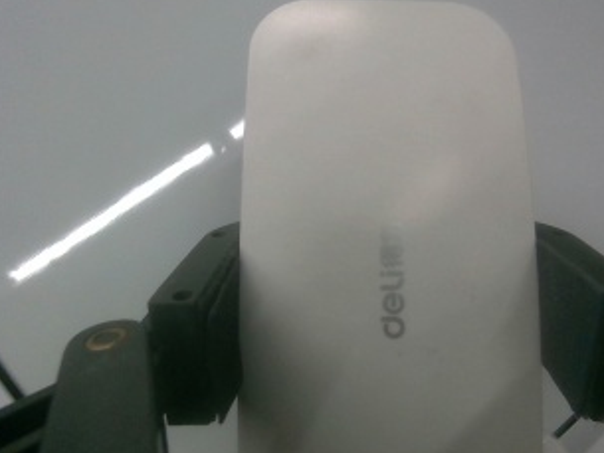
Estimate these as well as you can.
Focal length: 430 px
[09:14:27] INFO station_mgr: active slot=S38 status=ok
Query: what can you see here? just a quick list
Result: pale rounded object, black gripper parts, bright light strip, grey background
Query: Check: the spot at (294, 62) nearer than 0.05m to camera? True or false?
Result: False.
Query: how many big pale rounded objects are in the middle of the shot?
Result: there's just one.
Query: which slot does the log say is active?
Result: the active slot is S38.
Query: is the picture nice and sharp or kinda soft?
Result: it's kinda soft and grainy, with dull lighting.
